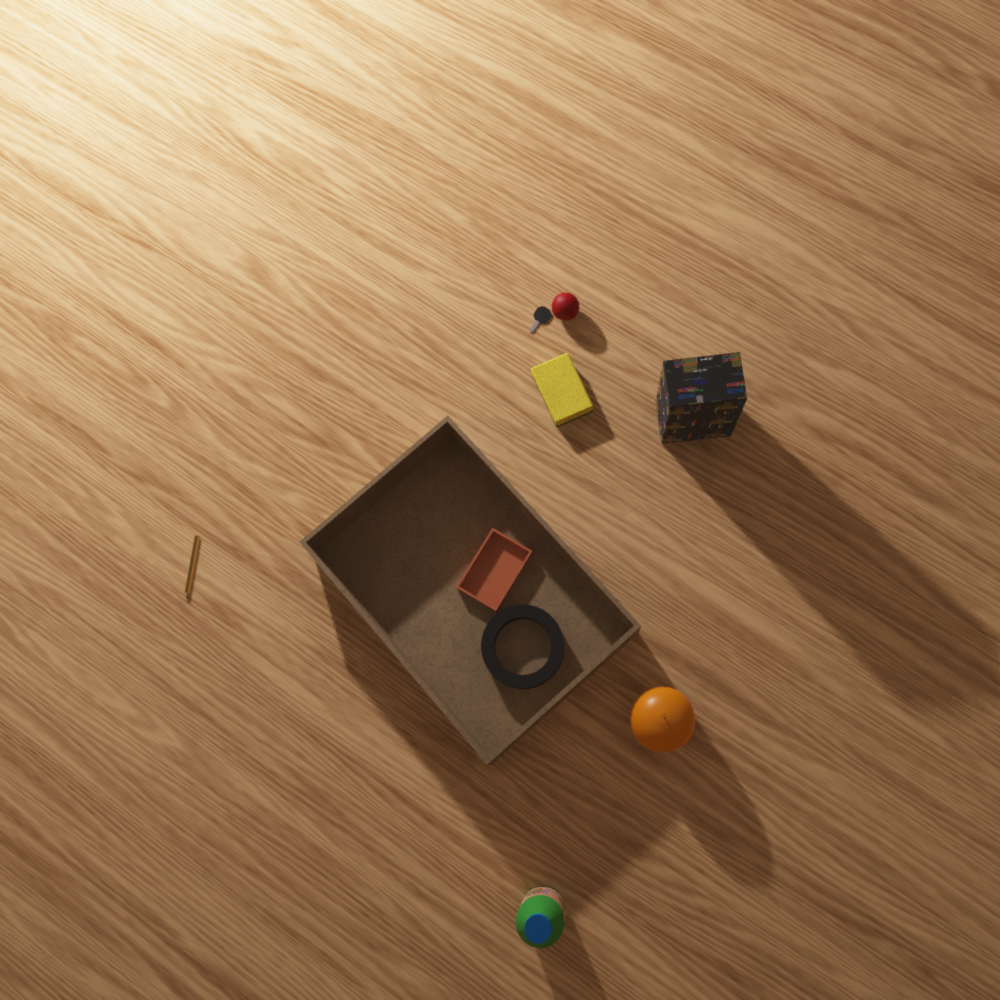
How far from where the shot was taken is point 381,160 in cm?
167.2

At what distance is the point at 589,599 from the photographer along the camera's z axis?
148.8 cm

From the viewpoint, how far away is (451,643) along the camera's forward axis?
148.8 centimetres

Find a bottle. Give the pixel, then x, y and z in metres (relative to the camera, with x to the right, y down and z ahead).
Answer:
[541, 917], at (0.046, 0.464, 1.230)

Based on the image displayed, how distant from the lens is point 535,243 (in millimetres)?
1620

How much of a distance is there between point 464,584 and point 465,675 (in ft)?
0.40

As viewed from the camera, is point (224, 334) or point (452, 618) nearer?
point (452, 618)

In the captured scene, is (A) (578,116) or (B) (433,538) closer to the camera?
(B) (433,538)

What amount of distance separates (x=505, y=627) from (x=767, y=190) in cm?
74.0

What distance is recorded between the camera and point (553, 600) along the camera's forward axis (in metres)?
1.49

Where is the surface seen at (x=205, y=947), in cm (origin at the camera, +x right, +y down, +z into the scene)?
(-37.8, 57.5, 142.3)

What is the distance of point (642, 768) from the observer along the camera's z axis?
4.706ft

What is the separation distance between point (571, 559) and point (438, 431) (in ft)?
0.82

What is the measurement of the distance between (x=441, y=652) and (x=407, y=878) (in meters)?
0.29

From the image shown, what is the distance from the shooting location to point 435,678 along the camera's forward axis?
1.48 m

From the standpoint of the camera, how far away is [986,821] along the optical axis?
4.554ft

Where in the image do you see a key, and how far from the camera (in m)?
[540,317], 1.589 m

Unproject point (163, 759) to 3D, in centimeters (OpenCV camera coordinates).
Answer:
(-45.1, 34.8, 148.4)

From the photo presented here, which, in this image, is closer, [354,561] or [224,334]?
[354,561]
